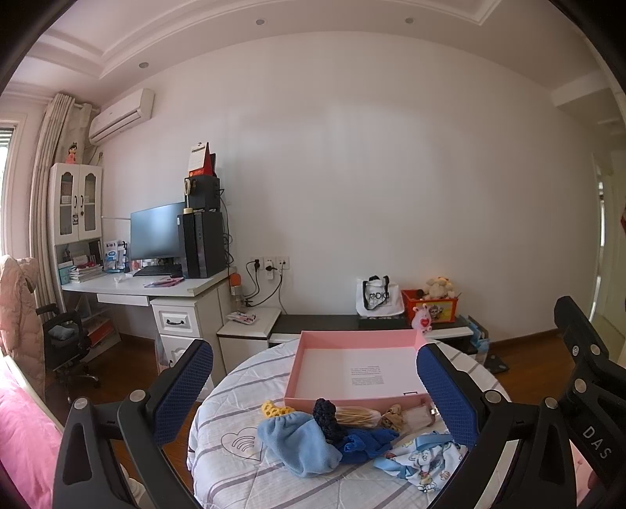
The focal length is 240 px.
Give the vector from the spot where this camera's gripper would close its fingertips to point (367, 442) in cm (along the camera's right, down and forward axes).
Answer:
(6.4, 16.6, 11.3)

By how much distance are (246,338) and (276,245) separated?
2.316 ft

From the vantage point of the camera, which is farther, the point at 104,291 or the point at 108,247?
the point at 108,247

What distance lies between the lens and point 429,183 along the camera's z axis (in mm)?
1604

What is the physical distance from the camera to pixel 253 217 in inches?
67.86

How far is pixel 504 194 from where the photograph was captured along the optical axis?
1.559m

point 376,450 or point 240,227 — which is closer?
point 376,450

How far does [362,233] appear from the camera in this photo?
5.613ft

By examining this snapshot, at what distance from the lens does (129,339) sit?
2.017 meters

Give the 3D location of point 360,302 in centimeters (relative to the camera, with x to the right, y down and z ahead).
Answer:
(31.1, 18.6, 165.0)

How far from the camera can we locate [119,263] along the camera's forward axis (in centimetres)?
179.3

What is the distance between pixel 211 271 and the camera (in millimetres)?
1486

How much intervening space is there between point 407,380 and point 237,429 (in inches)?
11.79

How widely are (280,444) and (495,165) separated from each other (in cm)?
230.6

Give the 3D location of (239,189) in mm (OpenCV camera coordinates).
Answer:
(-554, -633, 1684)

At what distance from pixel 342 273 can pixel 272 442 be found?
61.44 inches

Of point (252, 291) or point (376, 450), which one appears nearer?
point (376, 450)

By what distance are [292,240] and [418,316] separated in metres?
0.991

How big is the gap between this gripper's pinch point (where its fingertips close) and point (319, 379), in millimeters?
327

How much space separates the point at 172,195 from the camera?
1.705 metres

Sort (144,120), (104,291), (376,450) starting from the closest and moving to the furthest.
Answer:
1. (376,450)
2. (104,291)
3. (144,120)

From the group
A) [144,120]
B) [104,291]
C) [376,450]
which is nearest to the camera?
[376,450]

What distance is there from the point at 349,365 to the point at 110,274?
2.318 metres

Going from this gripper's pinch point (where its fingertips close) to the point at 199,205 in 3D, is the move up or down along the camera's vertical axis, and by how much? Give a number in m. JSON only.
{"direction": "up", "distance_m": 0.487}

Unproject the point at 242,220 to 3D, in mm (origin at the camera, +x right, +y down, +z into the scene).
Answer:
(-529, -401, 1730)

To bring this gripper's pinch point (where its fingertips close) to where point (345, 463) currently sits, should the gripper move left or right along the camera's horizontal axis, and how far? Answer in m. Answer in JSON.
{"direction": "right", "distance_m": 0.039}

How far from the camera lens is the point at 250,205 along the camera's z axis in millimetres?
1706
